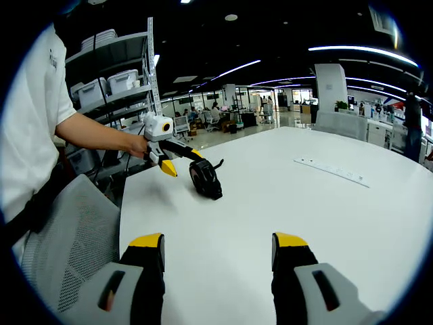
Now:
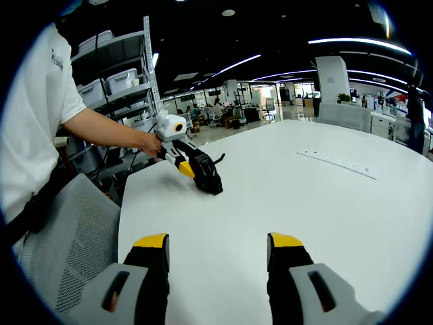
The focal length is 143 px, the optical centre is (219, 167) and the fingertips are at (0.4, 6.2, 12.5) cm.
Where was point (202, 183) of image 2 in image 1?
[202, 188]
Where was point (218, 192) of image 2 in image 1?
[218, 197]
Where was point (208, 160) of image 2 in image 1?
[209, 166]
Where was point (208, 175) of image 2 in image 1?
[208, 180]
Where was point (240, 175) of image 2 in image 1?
[239, 181]
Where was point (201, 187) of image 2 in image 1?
[201, 191]
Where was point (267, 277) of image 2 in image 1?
[272, 277]
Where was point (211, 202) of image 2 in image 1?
[210, 207]
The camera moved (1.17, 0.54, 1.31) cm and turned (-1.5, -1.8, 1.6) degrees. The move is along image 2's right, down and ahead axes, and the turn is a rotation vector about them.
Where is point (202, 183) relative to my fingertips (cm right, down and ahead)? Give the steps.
Match in image 1: (202, 188)
Lens distortion: small
Without the rotation = (202, 188) rotated by (1.5, 1.8, -1.6) degrees = (207, 185)
Shift in x = 207 - 202 = 5 px, too small to triangulate
Estimated depth ~ 33.4 cm
Right of the camera ~ -3.9 cm
Down from the camera ~ 3.9 cm
From the fingertips = (right, down, depth) - fingertips = (-3.9, 3.9, 33.4) - (0.4, 6.2, 12.5) = (-4.3, -2.3, 20.9) cm
Would the fingertips close on that exact spot? no
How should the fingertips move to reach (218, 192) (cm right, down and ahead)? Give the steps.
Match in image 1: (218, 197)
Lens distortion: small
Without the rotation = (218, 197) rotated by (1.5, 1.8, -1.6) degrees = (223, 193)
Shift in x = 223 - 218 = 5 px, too small to triangulate
Estimated depth ~ 32.4 cm
Right of the camera ~ -0.1 cm
Down from the camera ~ 5.8 cm
From the fingertips = (right, down, depth) - fingertips = (-0.1, 5.8, 32.4) - (0.4, 6.2, 12.5) = (-0.5, -0.4, 19.9) cm
Would the fingertips close on that exact spot? no
